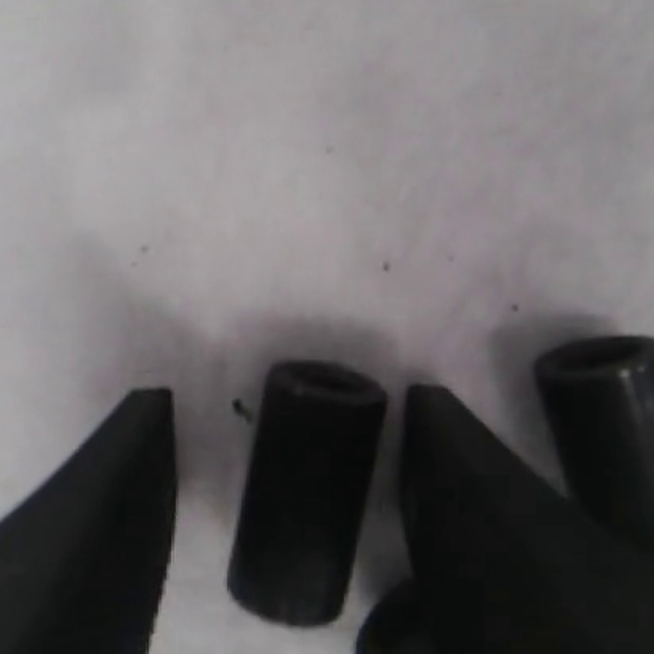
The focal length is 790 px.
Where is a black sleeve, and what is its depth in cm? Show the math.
Position in the image: (309, 491)
Endpoints: (281, 622), (331, 363)
Apparent span = √((331 - 281)² + (622 - 363)²) = 264 px
Physical span ≈ 3.5 cm
Distance = focal length · physical span / apparent span = 790 · 3.5 / 264 = 10.5 cm
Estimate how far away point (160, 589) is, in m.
0.11
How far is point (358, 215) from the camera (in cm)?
11.7
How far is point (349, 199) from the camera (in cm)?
11.6
